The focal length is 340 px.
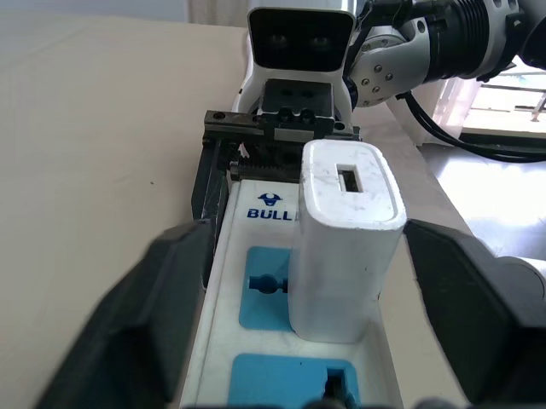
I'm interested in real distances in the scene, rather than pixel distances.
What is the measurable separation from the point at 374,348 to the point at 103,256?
0.448 feet

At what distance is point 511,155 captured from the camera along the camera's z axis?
28.3 cm

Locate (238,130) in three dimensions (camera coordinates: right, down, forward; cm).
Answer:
(-1.7, -3.7, 16.7)

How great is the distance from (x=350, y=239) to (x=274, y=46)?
10.7 cm

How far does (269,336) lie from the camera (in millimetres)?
110

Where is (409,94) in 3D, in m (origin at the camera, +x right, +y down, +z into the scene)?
(0.119, -0.098, 0.295)

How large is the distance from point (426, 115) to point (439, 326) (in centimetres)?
26.8

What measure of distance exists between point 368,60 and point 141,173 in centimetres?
17.2

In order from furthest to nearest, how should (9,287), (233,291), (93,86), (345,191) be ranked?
(93,86) > (9,287) > (233,291) > (345,191)

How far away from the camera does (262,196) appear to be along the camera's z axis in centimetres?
16.2

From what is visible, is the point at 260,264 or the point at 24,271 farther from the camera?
the point at 24,271

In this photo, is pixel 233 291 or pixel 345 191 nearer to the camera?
pixel 345 191

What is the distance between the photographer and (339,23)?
0.138 m

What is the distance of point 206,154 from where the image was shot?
17.6 cm

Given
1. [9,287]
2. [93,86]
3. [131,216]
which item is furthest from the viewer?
[93,86]

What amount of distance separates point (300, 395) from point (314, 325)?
20mm

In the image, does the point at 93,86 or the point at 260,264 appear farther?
the point at 93,86

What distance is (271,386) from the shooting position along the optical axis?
0.321 feet

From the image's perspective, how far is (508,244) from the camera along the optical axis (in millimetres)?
1191

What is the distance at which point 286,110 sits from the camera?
0.160 metres

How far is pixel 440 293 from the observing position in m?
0.085

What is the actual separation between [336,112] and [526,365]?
5.81 inches

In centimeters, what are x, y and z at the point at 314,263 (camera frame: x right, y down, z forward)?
(1.1, 1.6, 9.2)
